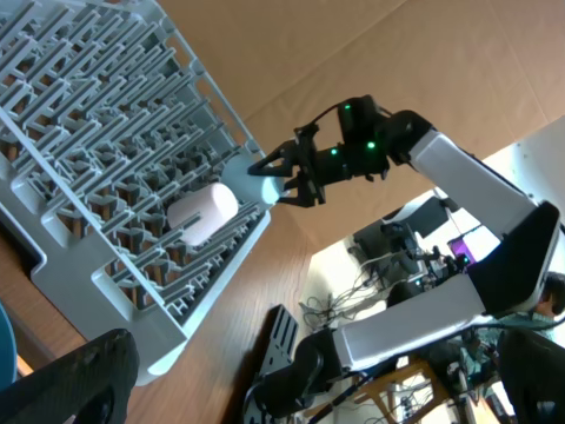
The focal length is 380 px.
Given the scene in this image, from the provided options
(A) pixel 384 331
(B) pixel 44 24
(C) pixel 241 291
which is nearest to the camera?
(A) pixel 384 331

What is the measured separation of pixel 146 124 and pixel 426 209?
3.021 m

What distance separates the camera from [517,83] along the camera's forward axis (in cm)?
80.4

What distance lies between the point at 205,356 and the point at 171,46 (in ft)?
2.058

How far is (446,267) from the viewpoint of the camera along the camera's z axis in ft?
7.555

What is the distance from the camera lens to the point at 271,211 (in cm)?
95.1

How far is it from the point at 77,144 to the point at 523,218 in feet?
1.781

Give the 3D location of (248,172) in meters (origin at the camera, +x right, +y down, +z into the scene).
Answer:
(-0.052, -0.063, 0.622)

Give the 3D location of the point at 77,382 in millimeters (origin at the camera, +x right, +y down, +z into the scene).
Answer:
(-39, 32, 76)

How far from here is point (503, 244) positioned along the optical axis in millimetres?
426

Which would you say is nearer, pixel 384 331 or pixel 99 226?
pixel 99 226

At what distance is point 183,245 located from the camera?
1.936ft

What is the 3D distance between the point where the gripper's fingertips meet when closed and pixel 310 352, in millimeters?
453

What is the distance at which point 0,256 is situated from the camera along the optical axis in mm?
394

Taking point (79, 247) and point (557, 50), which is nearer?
point (79, 247)

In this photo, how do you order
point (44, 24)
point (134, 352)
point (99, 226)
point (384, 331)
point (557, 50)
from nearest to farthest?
point (134, 352) → point (99, 226) → point (384, 331) → point (44, 24) → point (557, 50)

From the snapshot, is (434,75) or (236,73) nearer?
(434,75)

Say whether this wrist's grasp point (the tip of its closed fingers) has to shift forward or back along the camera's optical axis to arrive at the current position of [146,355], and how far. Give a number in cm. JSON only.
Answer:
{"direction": "forward", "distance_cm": 31.7}

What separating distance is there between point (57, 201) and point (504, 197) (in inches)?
19.34

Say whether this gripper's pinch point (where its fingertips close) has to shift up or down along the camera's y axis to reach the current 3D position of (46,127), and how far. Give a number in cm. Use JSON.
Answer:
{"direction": "up", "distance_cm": 13.8}

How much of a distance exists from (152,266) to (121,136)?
0.690ft

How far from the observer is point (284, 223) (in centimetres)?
98.6

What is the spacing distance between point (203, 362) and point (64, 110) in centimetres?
37.9

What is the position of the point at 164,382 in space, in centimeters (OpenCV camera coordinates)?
(-14.0, 20.3, 46.8)

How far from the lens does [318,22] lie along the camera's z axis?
854mm

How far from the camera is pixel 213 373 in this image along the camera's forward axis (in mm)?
539

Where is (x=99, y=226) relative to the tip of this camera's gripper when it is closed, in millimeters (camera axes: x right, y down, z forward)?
(-179, -20, 281)
